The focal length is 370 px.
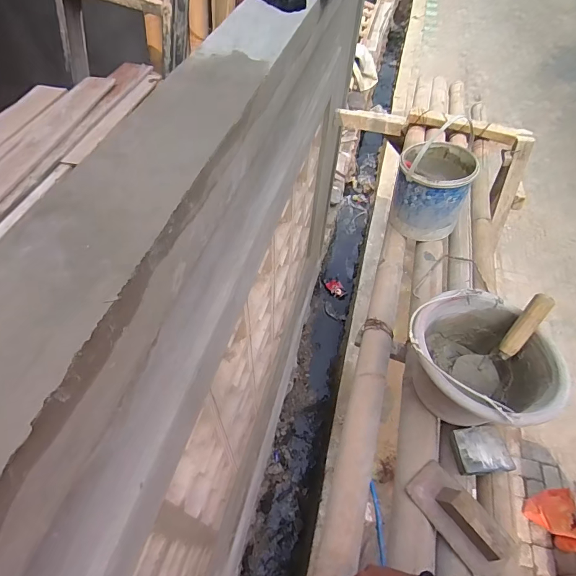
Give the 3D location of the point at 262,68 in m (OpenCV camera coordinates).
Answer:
(-0.035, -0.301, 0.509)

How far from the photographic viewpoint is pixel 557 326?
7.253ft

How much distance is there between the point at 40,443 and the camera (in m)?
0.243

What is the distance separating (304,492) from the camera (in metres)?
2.115

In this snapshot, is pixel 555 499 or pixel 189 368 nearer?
pixel 189 368

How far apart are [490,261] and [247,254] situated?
66.4 centimetres

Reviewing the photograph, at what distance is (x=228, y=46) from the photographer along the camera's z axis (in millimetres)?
553

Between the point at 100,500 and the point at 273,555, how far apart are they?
77.70 inches

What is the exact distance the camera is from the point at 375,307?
0.896 m

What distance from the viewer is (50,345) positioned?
261 millimetres

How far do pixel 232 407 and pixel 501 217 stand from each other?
1287mm

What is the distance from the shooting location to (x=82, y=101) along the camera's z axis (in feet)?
3.179

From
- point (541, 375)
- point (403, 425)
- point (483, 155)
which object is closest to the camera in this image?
point (541, 375)

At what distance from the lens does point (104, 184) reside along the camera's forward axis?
36.5 centimetres

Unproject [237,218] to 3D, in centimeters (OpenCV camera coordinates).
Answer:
(-8.0, -11.0, 58.9)

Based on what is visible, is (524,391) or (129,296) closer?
(129,296)

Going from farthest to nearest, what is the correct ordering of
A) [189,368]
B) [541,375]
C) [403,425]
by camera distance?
[403,425] > [541,375] > [189,368]

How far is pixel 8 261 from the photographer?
0.306 m

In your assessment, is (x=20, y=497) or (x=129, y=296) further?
(x=129, y=296)

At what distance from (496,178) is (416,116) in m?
0.492

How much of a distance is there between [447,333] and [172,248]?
1.904 feet

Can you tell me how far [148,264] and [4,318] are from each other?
0.110 metres

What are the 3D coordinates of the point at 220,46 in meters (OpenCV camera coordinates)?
(-0.100, -0.361, 0.553)
